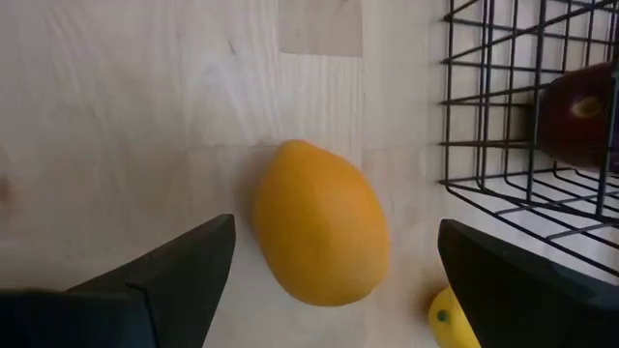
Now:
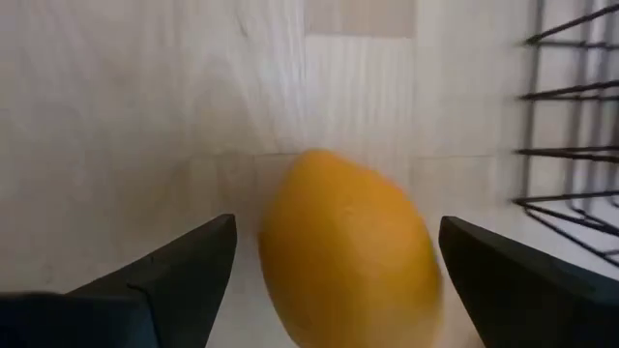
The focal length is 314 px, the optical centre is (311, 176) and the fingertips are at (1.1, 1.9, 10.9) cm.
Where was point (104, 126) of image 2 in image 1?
[117, 123]
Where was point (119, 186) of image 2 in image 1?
[129, 174]
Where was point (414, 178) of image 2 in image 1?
[365, 165]
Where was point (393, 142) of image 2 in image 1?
[348, 137]
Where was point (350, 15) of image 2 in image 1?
[315, 39]
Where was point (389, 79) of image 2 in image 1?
[344, 88]
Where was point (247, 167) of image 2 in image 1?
[236, 157]
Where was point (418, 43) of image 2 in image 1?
[365, 61]
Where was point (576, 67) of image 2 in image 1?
[478, 81]
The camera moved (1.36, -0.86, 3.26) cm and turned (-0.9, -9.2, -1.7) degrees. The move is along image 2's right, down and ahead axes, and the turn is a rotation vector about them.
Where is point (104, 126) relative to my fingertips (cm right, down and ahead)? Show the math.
In image 1: (117, 123)
Lens distortion: small
Without the rotation = (117, 123) rotated by (0.9, 9.2, 1.7) degrees = (182, 118)
Shift in x = 182 − 104 = 78 px
Pixels from centre = 182 − 311 = -129 px
Depth = (focal length × move right − pixels from centre × move ahead) / shift = (314 × 1.36 − (-129) × 3.26) / 78 = (427.04 − (-420.54)) / 78 = 847.58 / 78 = 10.9 cm
Right of the camera = (x − centre x) × depth / focal length = (104 − 311) × 10.9 / 314 = -7.2 cm
Down from the camera = (y − centre y) × depth / focal length = (126 − 176) × 10.9 / 314 = -1.7 cm
From the fingertips = (right, down, depth) − fingertips = (-7.2, -1.7, 10.9) − (1.1, 1.9, 10.9) = (-8.3, -3.6, 0.0) cm
Is that point where the fingertips would close? no
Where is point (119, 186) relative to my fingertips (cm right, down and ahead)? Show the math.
In image 1: (129, 174)
Lens distortion: small
Without the rotation = (129, 174) rotated by (0.9, 9.2, 1.7) degrees = (191, 165)
Shift in x = 191 − 119 = 72 px
Pixels from centre = 191 − 311 = -120 px
Depth = (focal length × move right − pixels from centre × move ahead) / shift = (314 × 1.36 − (-120) × 3.26) / 72 = (427.04 − (-391.2)) / 72 = 818.24 / 72 = 11.4 cm
Right of the camera = (x − centre x) × depth / focal length = (119 − 311) × 11.4 / 314 = -7.0 cm
Down from the camera = (y − centre y) × depth / focal length = (186 − 176) × 11.4 / 314 = 0.4 cm
From the fingertips = (right, down, depth) − fingertips = (-7.0, 0.4, 11.4) − (1.1, 1.9, 10.9) = (-8.1, -1.5, 0.5) cm
Is that point where the fingertips would close? no
